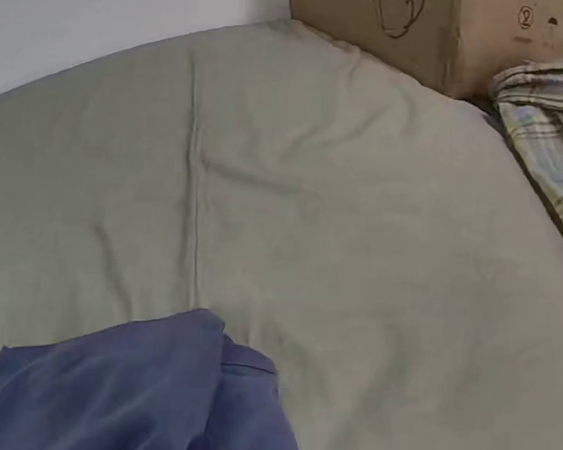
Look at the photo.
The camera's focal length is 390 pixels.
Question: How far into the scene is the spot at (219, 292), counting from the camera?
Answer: 258 mm.

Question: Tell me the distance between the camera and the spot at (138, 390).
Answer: 178 mm, roughly.

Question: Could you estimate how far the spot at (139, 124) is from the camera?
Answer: 477 mm from the camera.

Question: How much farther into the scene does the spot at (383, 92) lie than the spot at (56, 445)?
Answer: That's about 376 mm.

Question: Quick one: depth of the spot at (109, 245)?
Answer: Somewhere near 296 mm.

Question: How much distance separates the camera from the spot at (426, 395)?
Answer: It's 205 mm away.

